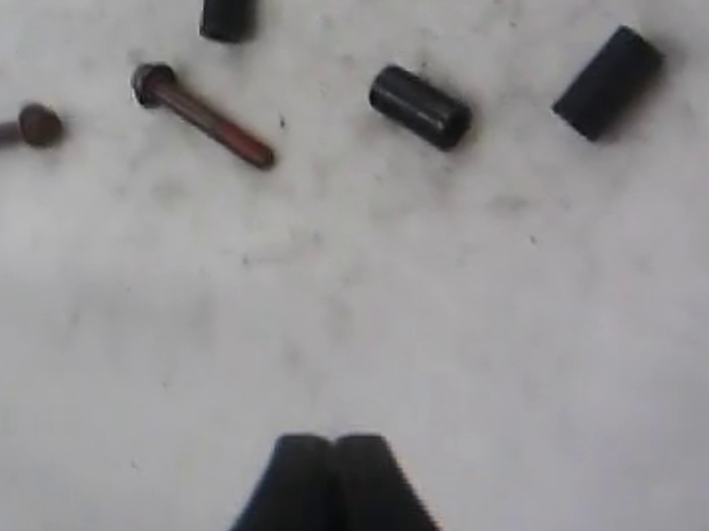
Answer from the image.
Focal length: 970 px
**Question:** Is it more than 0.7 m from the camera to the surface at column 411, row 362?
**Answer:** Nope.

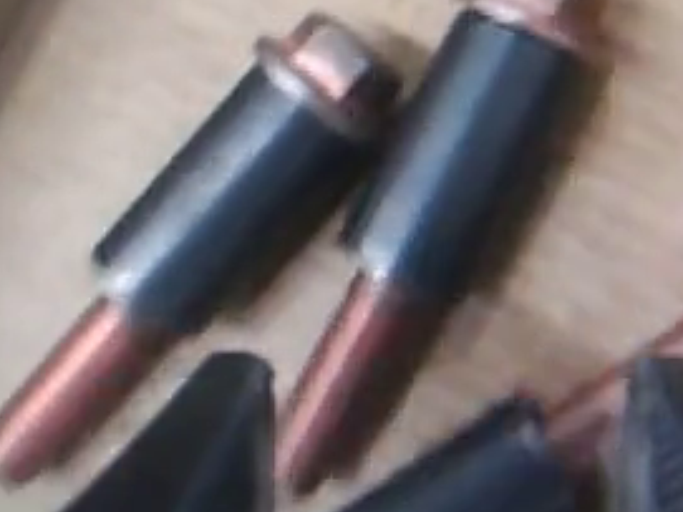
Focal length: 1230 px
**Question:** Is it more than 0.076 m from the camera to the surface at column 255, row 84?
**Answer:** Yep.

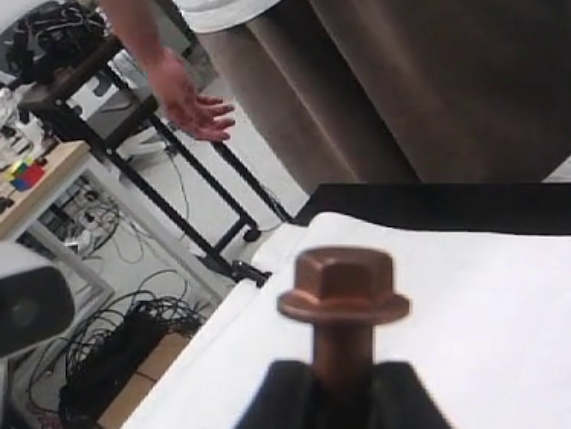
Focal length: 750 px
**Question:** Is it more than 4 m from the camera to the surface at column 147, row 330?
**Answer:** Nope.

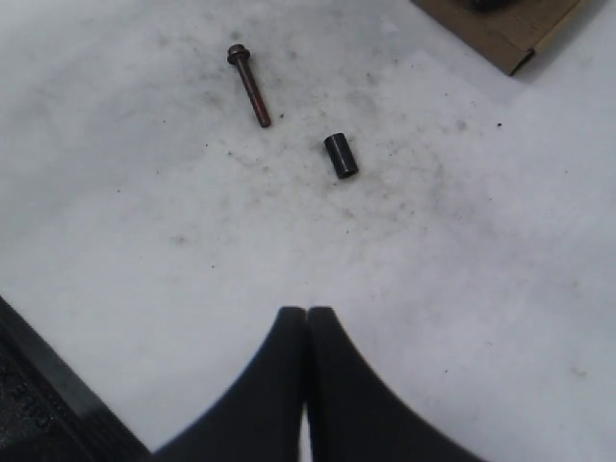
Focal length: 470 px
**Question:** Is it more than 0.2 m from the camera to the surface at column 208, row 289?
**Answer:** Yep.

